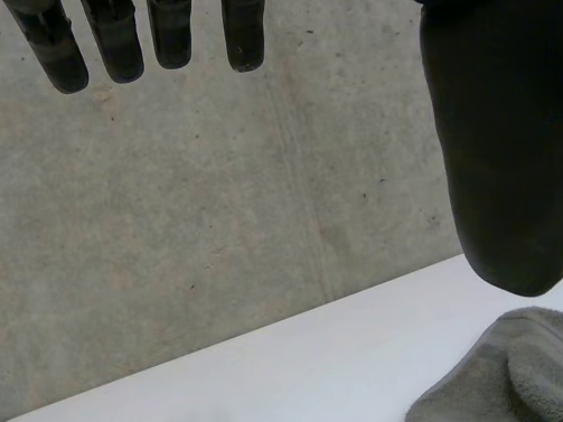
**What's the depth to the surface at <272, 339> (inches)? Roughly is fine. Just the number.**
26

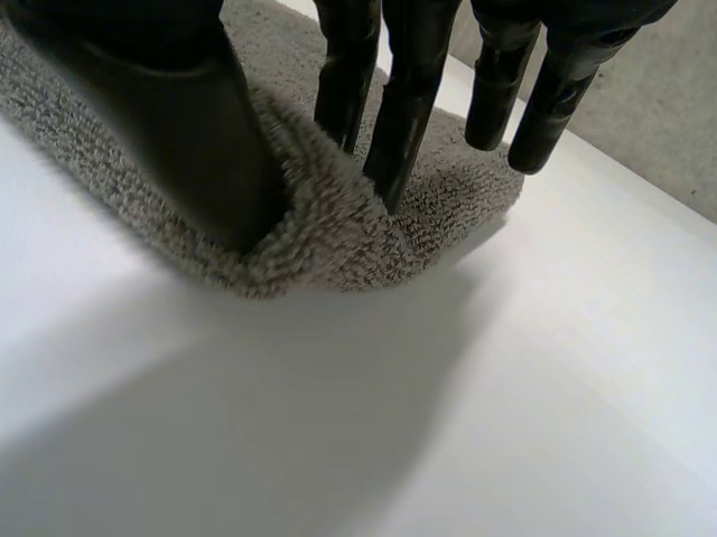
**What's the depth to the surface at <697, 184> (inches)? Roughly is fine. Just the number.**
22

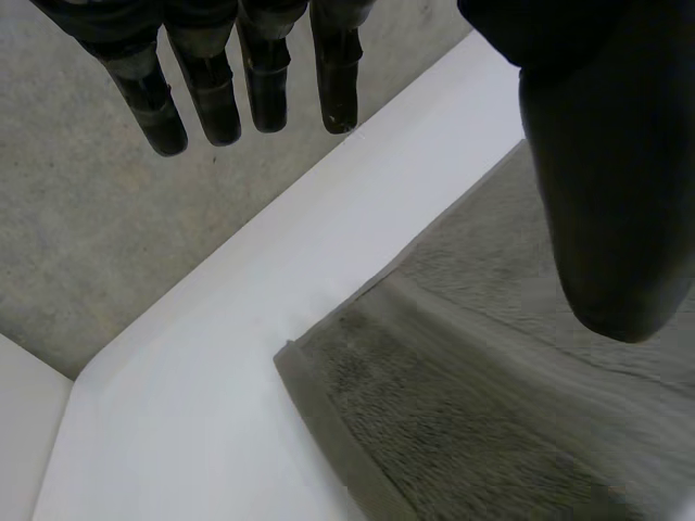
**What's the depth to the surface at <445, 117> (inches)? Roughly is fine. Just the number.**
19

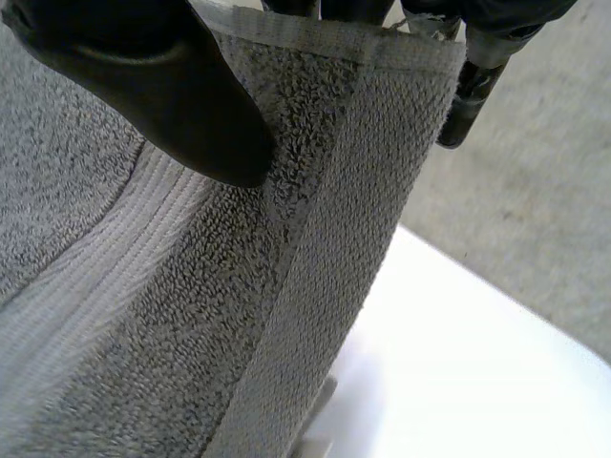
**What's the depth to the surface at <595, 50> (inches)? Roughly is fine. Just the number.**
19

